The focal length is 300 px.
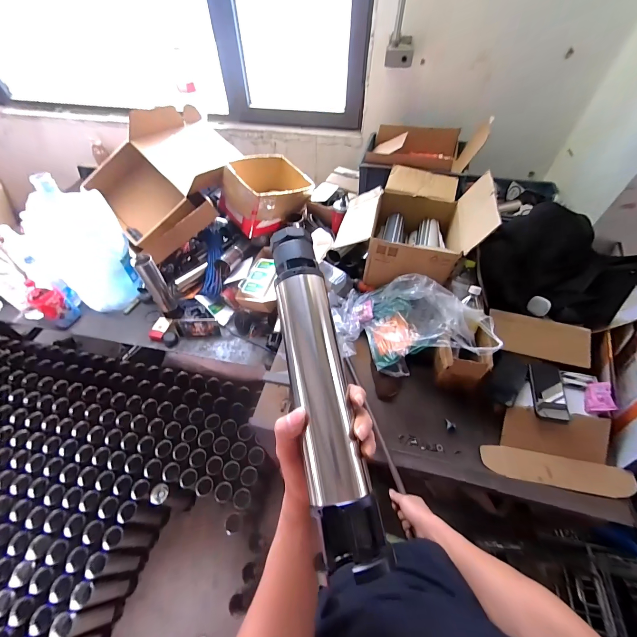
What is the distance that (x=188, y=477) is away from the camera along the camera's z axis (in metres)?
1.21

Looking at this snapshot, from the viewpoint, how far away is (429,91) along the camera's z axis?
4.320ft

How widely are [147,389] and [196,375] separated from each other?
0.22 metres

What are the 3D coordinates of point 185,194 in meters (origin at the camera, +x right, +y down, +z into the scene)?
(-0.550, -0.512, 1.249)

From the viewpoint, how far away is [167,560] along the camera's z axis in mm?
1283

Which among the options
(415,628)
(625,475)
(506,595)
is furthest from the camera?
(625,475)

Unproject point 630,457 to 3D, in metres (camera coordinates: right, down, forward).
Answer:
(0.798, 0.356, 0.773)

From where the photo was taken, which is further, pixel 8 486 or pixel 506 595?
pixel 8 486

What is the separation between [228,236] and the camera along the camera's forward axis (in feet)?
4.46

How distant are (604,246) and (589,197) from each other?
0.684 ft

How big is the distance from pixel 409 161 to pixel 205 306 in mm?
968

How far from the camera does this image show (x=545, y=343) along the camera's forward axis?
0.92 meters

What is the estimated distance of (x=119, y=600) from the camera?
117.3 cm

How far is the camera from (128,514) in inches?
44.97

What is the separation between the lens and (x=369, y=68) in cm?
128.4

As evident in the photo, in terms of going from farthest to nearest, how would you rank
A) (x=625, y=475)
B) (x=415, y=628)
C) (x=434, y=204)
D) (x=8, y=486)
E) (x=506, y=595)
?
1. (x=8, y=486)
2. (x=434, y=204)
3. (x=625, y=475)
4. (x=506, y=595)
5. (x=415, y=628)

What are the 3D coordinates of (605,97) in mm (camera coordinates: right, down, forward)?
(1085, -834, 1139)

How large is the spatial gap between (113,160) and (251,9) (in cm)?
87.8

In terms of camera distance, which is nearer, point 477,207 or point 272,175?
point 477,207

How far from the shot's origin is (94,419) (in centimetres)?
135.3

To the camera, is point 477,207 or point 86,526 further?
point 86,526

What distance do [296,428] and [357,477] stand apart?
0.243 ft

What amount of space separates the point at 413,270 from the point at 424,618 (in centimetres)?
80.7
